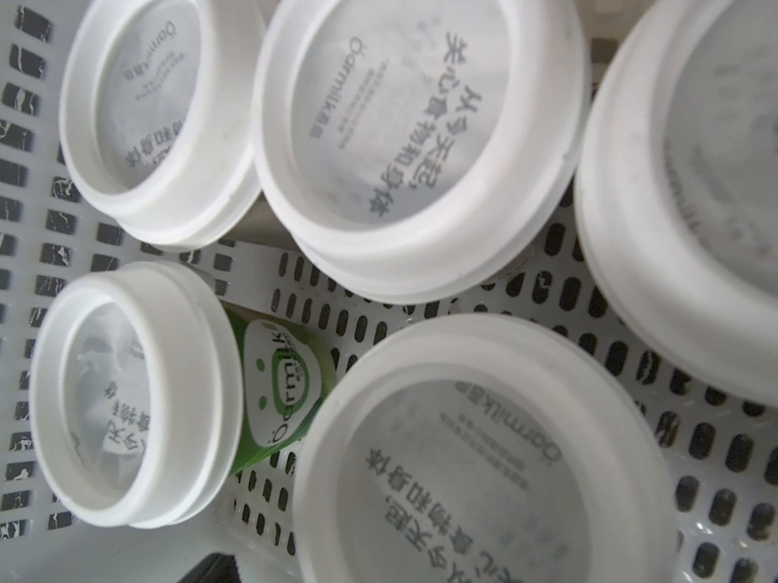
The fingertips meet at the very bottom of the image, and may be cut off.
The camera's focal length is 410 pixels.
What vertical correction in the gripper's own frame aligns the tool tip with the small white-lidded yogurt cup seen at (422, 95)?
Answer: 3.6in up
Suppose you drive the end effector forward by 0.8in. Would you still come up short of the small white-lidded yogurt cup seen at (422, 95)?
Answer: yep
